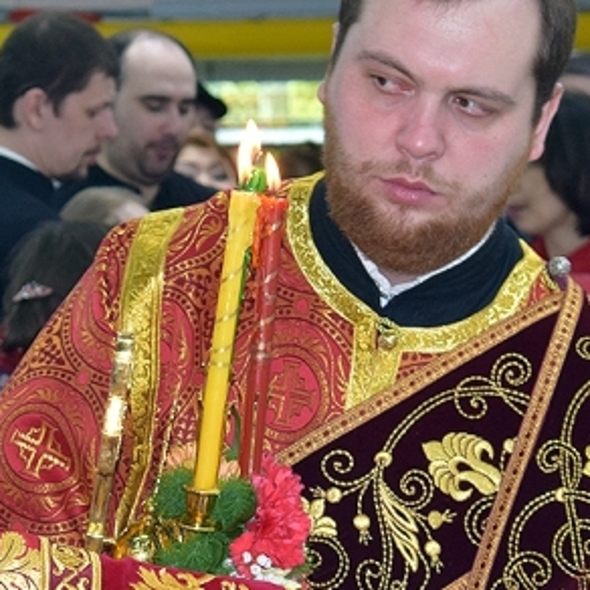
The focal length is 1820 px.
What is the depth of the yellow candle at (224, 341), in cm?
164.6
